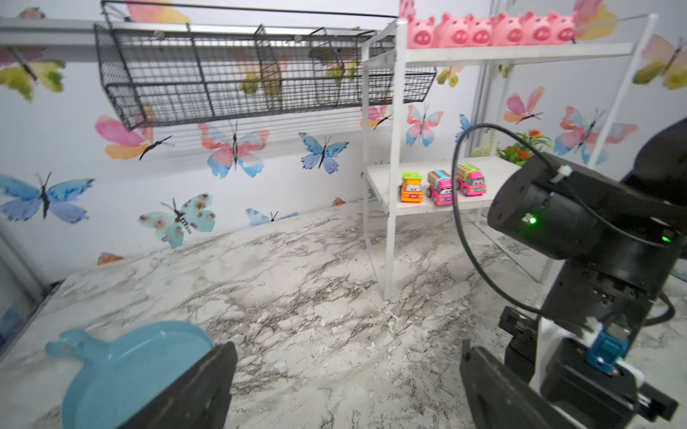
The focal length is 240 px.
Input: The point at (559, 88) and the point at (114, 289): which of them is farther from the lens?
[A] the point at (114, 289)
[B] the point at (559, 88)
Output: B
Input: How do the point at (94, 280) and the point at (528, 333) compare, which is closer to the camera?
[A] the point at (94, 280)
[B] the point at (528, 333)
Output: B
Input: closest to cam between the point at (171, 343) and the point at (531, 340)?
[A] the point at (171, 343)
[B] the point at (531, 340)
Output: B
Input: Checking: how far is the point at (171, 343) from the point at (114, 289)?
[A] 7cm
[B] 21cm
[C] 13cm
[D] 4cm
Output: B
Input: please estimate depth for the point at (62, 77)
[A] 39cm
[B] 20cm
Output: A
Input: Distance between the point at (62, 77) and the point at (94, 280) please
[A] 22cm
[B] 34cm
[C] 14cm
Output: B
